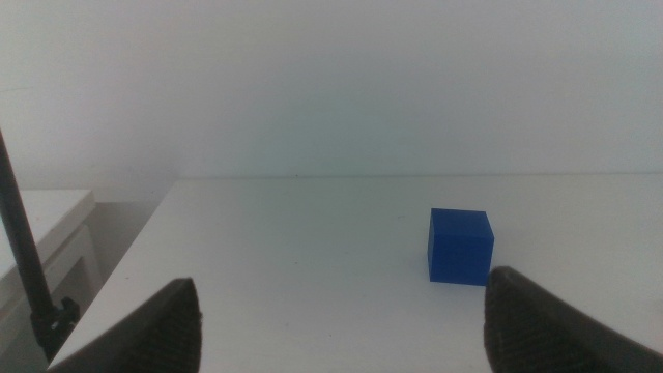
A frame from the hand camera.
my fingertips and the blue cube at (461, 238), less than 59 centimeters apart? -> yes
